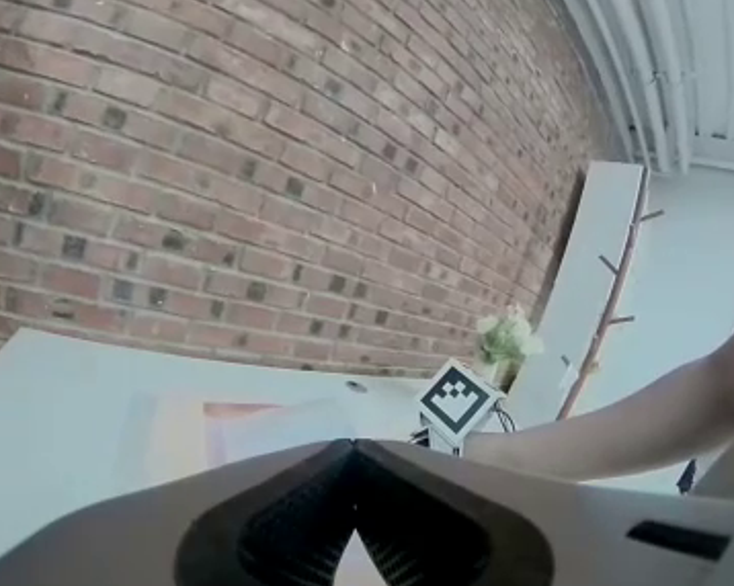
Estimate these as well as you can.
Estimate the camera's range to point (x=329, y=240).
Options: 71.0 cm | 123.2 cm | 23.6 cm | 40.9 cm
71.0 cm

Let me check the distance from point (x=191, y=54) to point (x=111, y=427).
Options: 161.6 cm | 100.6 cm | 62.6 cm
62.6 cm

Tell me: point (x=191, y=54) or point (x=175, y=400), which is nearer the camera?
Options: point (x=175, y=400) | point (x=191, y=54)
point (x=175, y=400)

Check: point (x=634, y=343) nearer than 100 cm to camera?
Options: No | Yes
No

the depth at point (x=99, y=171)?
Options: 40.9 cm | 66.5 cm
40.9 cm

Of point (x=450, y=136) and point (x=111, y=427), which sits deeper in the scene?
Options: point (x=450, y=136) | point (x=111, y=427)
point (x=450, y=136)

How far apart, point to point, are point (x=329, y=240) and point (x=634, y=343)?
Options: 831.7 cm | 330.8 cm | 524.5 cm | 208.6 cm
208.6 cm

